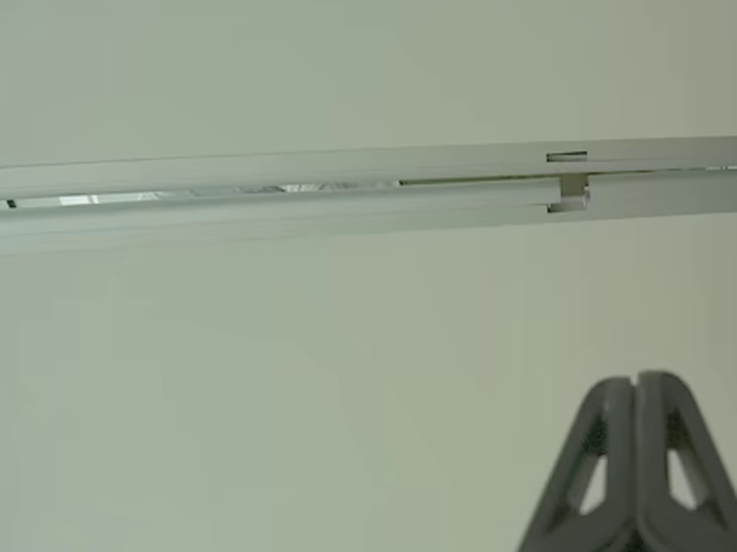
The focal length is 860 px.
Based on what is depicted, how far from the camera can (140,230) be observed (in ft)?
2.572

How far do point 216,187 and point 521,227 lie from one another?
0.836 feet

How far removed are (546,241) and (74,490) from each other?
540mm

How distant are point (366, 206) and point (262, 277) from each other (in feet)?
0.379

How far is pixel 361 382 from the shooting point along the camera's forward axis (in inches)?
33.39

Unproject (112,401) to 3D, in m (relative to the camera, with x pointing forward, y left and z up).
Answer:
(0.887, 0.232, -0.119)

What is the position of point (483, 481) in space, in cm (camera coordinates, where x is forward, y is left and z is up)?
(89.0, -11.8, -21.5)

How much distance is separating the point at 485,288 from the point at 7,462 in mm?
500

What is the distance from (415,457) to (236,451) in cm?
17.4

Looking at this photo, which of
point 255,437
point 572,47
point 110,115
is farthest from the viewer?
point 255,437

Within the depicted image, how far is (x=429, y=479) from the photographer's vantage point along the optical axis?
89.6 centimetres

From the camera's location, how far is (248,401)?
0.868 m

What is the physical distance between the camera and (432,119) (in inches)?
29.19

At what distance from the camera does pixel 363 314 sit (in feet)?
2.670

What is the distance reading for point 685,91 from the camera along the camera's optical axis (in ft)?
2.252

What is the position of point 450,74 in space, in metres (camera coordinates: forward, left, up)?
(0.719, -0.068, 0.166)

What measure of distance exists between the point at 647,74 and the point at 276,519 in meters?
0.590

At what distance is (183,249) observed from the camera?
0.793 m

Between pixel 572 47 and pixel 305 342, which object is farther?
pixel 305 342

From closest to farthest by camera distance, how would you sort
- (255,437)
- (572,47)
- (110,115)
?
(572,47), (110,115), (255,437)

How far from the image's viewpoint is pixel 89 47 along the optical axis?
0.763 meters
